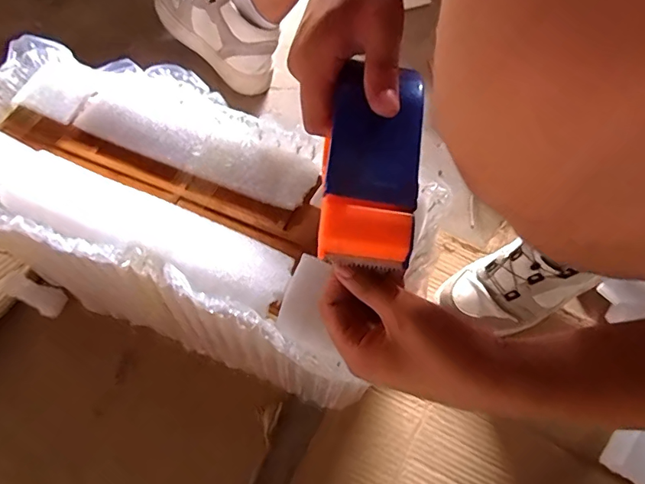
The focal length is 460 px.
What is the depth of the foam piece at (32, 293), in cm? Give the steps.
Edge pixels: (6, 280), (63, 309)
Actual size ~ 8.9 cm
Size in the image = sqrt((63 - 6)**2 + (309 - 280)**2) = 64 px
Depth = focal length * actual size / size in the image = 460 * 8.9 / 64 = 64.0 cm
